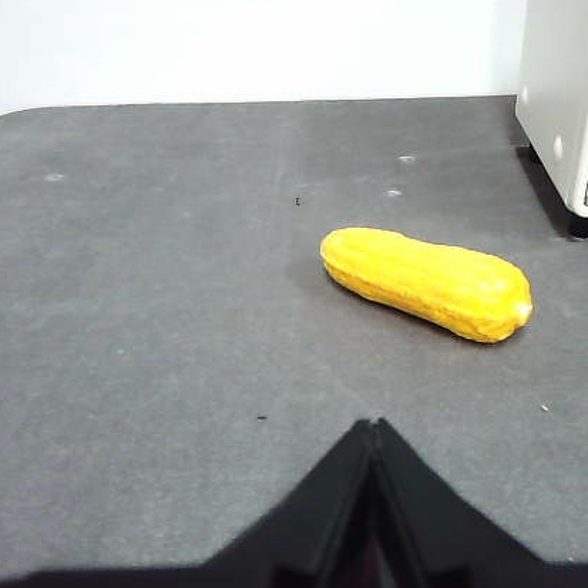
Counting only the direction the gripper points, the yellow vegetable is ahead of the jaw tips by 8.1 inches.
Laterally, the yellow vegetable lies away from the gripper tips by 1.9 inches to the right.
